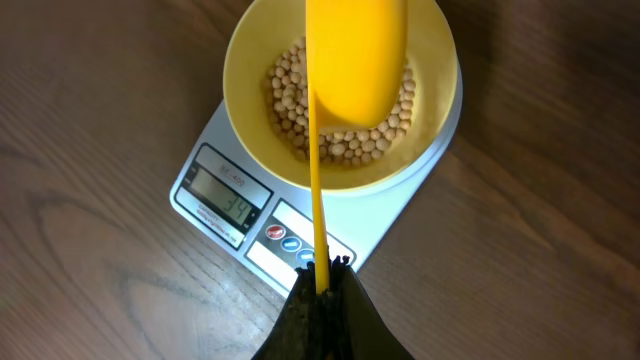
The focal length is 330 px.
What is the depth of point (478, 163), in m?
0.229
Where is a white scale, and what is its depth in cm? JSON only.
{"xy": [247, 209], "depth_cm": 24.0}
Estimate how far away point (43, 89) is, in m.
0.297
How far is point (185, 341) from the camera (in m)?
0.269
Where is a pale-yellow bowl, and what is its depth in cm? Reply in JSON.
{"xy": [270, 28], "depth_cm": 18.6}
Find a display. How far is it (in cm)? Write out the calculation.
Position in the image: (207, 186)
Edges: (195, 177), (246, 215)
Span in pixels = √((246 - 195)² + (215 - 177)²) = 64 px
Real span ≈ 5.0 cm
Depth = focal length × real span / span in pixels = 330 × 5.0 / 64 = 25.8 cm
